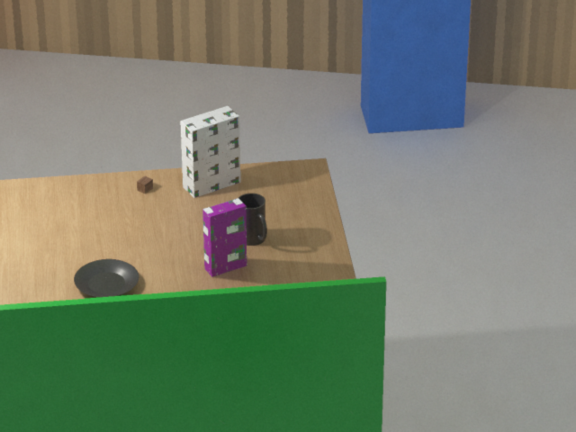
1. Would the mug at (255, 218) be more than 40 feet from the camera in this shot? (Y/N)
N
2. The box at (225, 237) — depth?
17 feet
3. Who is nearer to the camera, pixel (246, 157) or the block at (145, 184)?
the block at (145, 184)
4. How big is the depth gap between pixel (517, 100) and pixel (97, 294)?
8 feet
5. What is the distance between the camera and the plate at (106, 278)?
17 feet
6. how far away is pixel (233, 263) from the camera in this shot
17 feet
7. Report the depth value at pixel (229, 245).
17 feet
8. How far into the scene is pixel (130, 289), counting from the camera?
17 feet
